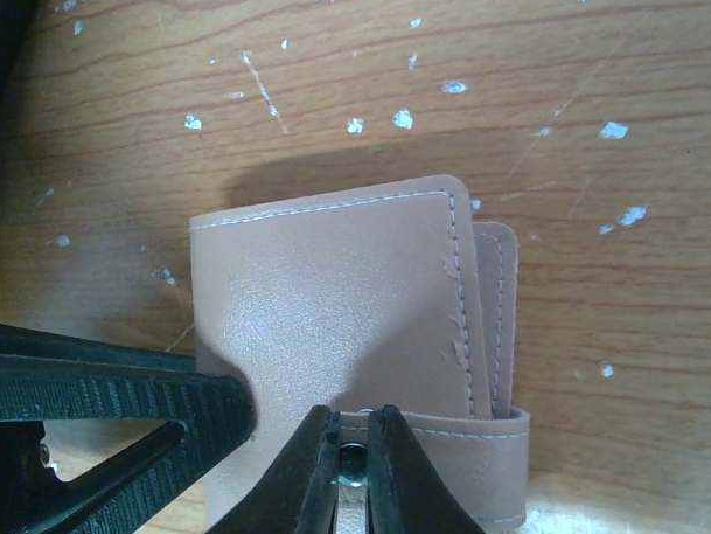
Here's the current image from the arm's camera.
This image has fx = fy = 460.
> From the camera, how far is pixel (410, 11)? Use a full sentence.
Pixel (410, 11) appears at a camera distance of 4.2 inches.
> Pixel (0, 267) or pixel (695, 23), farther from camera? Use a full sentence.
For pixel (0, 267) versus pixel (695, 23), the deeper object is pixel (0, 267).
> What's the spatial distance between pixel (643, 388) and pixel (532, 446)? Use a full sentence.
The distance separating pixel (643, 388) and pixel (532, 446) is roughly 1.0 inches.
